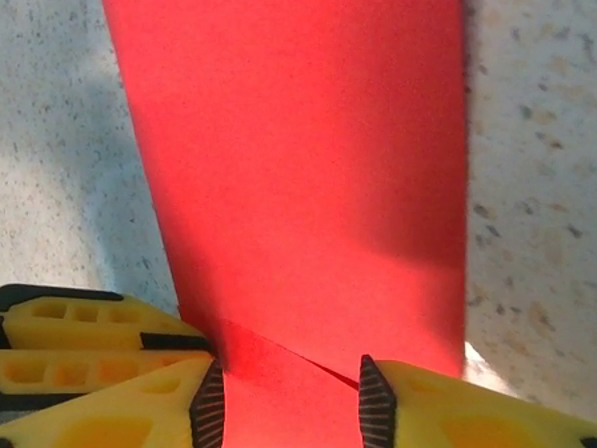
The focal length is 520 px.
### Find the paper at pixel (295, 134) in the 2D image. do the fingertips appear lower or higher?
lower

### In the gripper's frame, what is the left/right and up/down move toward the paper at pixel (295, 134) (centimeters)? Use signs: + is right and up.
[+0.1, +3.3]

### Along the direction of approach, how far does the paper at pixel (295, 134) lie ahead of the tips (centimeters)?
3.8

